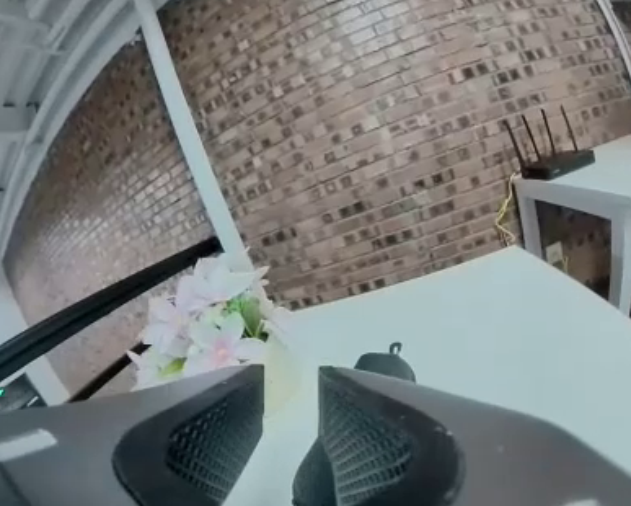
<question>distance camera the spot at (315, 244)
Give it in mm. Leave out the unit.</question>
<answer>1146</answer>
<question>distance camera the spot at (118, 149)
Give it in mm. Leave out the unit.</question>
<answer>1215</answer>
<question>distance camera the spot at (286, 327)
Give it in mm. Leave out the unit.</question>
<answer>298</answer>
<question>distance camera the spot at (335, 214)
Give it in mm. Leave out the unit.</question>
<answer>1084</answer>
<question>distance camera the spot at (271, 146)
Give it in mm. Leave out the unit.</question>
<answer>1046</answer>
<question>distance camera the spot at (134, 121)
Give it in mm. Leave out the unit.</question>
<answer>1137</answer>
